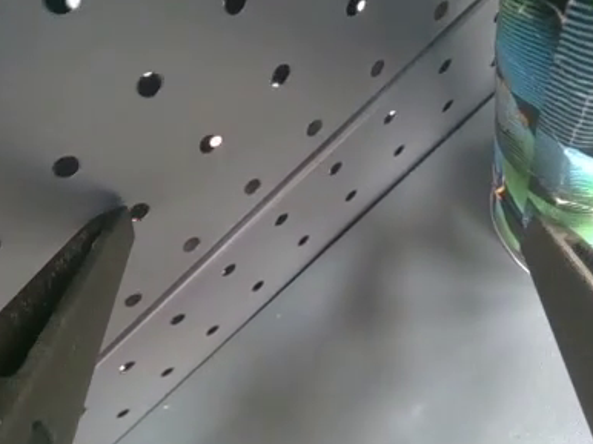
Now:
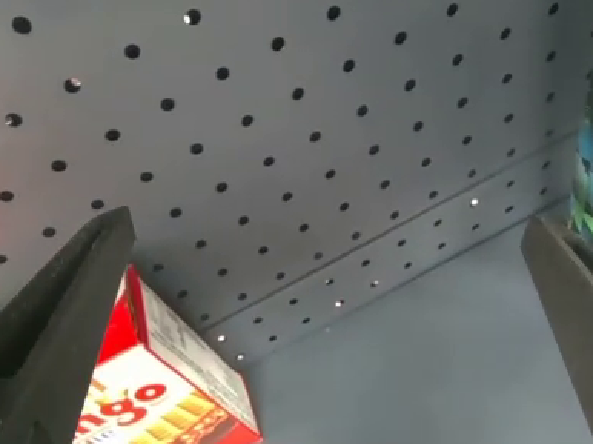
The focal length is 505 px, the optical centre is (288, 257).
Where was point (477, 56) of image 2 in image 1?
out of view
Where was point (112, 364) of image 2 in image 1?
out of view
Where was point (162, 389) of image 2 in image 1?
out of view
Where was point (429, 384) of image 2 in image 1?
out of view
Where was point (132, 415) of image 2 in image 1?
out of view
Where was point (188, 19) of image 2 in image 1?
out of view
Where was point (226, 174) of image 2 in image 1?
out of view
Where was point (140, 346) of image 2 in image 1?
out of view
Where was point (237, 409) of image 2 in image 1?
out of view
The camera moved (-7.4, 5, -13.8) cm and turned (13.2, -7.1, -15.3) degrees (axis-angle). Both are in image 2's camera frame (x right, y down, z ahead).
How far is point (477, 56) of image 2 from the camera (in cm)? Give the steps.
Match in image 1: out of view, so can't triangulate
Estimated depth ~ 23.4 cm
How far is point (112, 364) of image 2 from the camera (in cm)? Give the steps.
Match in image 1: out of view, so can't triangulate
Estimated depth ~ 20.2 cm
